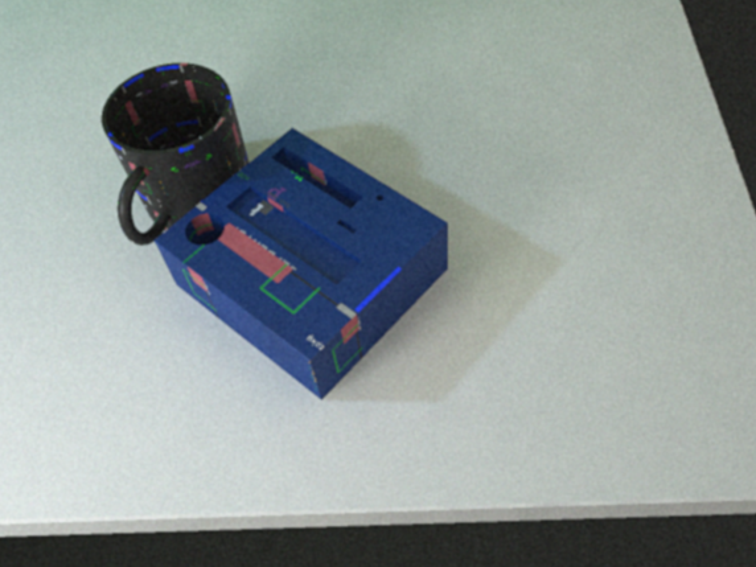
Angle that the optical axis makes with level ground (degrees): 56
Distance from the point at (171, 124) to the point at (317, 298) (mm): 230
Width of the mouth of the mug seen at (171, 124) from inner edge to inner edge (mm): 89
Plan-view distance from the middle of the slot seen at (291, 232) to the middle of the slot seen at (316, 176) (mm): 54
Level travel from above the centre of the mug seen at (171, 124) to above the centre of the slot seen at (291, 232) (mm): 131
